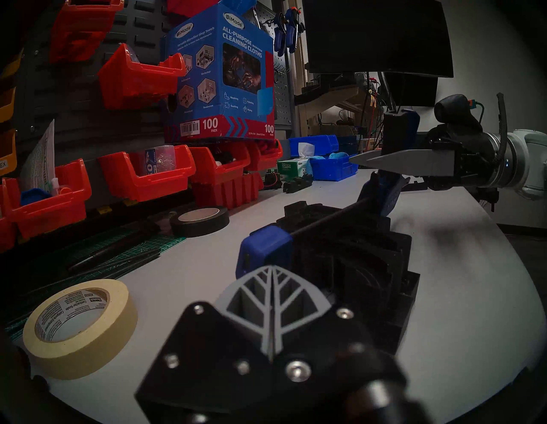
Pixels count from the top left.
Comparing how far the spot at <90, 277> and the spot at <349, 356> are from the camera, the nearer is the spot at <349, 356>.
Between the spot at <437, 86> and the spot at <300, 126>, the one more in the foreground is the spot at <300, 126>.
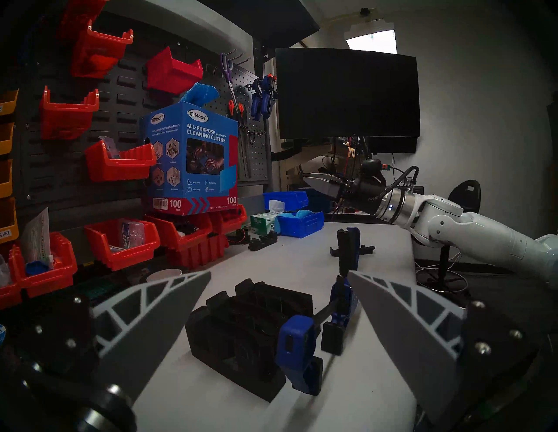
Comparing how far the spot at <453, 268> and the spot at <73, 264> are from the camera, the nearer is the spot at <73, 264>.
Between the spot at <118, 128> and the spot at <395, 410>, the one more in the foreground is the spot at <395, 410>.
